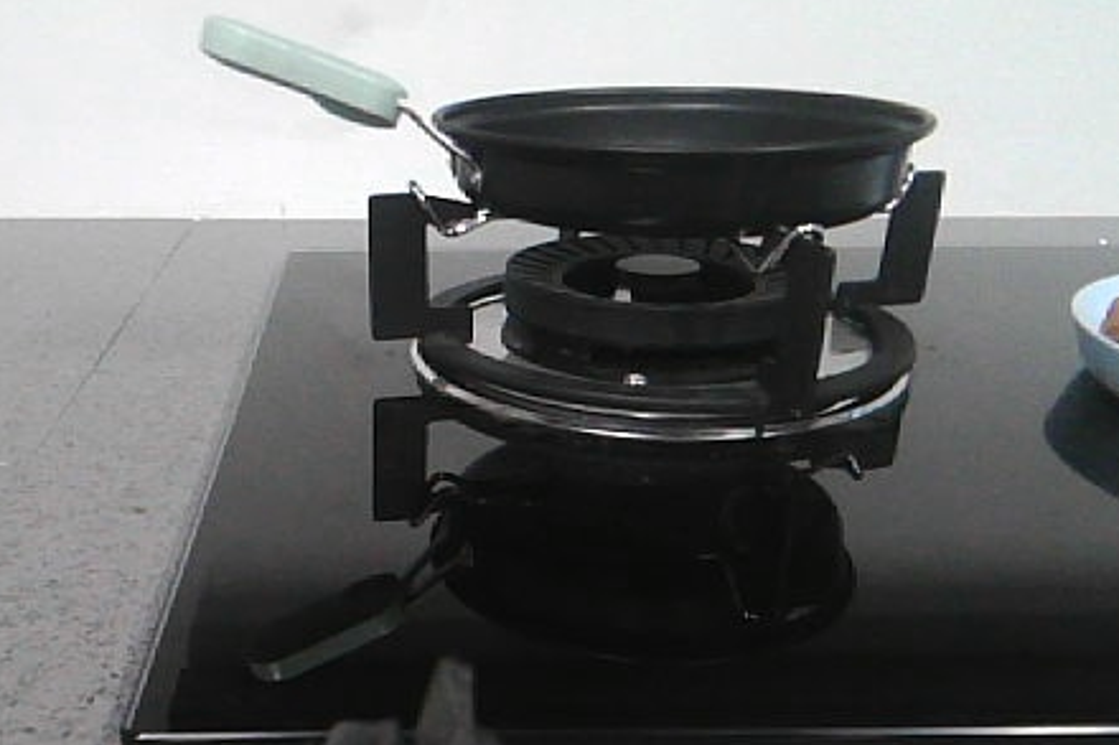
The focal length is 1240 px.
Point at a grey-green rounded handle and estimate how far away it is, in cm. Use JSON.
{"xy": [349, 90], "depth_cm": 38.4}
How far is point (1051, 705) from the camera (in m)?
0.26
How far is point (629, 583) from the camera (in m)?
0.31
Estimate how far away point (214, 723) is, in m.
0.26
